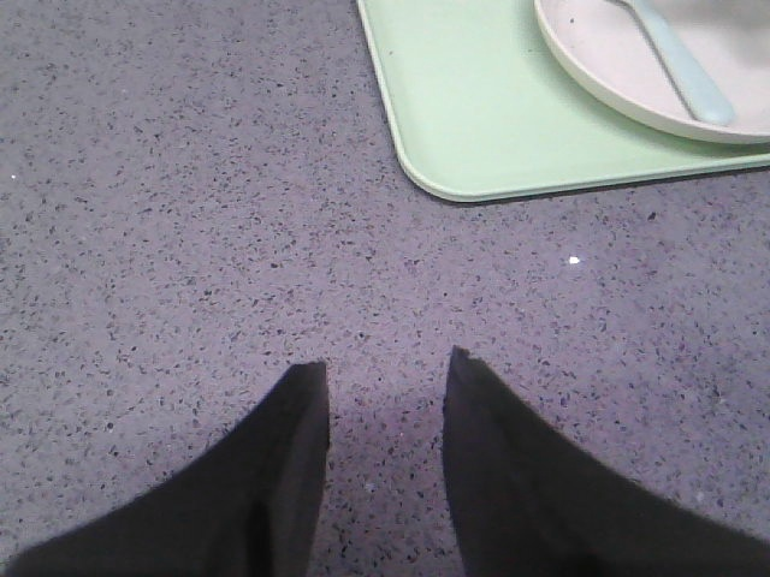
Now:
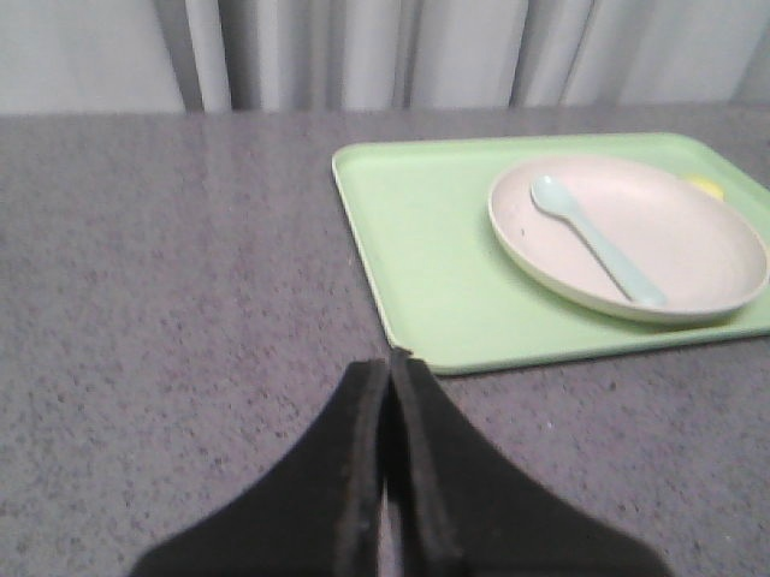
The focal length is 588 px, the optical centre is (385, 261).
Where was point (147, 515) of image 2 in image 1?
[134, 348]
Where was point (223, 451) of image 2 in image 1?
[213, 282]
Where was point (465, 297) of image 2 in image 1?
[491, 105]
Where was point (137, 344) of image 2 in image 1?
[112, 156]
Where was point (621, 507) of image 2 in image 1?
[641, 350]
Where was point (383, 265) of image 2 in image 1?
[396, 61]
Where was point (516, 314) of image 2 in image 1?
[550, 127]
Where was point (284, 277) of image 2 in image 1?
[278, 75]
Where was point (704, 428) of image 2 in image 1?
[748, 266]
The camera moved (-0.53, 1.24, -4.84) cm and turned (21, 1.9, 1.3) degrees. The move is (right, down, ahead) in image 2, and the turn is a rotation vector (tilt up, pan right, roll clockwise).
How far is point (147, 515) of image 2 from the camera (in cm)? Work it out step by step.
In image 1: (134, 348)
Lens distortion: small
Corrected for the turn = (134, 348) rotated by (-21, -1.9, -1.3) degrees = (78, 604)
Disparity in y = 604 - 515 = 89 px
Pixels from centre = 604 - 261 = 343 px
Depth = (focal length * move down - pixels from centre * move ahead) / disparity = (588 * 1.24 - 343 * (-4.84)) / 89 = (729.12 - (-1660.12)) / 89 = 2389.24 / 89 = 26.8 cm
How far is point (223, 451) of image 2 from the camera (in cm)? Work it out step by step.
In image 1: (213, 282)
Lens distortion: small
Corrected for the turn = (213, 282) rotated by (-21, -1.9, -1.3) degrees = (178, 517)
Disparity in y = 517 - 451 = 66 px
Pixels from centre = 517 - 261 = 256 px
Depth = (focal length * move down - pixels from centre * move ahead) / disparity = (588 * 1.24 - 256 * (-4.84)) / 66 = (729.12 - (-1239.04)) / 66 = 1968.16 / 66 = 29.8 cm
